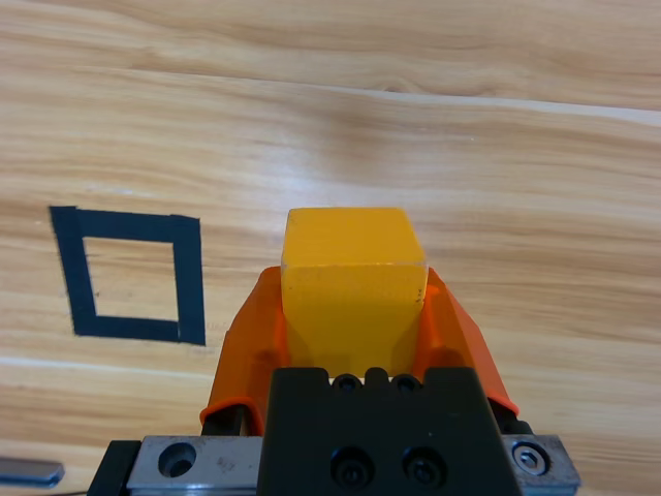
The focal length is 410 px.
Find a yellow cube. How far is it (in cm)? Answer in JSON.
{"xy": [354, 266], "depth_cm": 10.9}
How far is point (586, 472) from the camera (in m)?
0.35
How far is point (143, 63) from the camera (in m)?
0.23
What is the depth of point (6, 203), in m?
0.27
